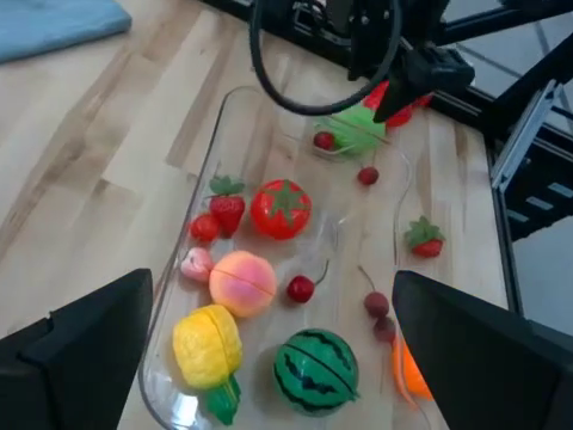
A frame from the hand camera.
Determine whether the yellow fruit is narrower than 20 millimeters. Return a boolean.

false

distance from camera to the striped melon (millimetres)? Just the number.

266

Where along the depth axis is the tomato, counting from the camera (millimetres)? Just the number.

337

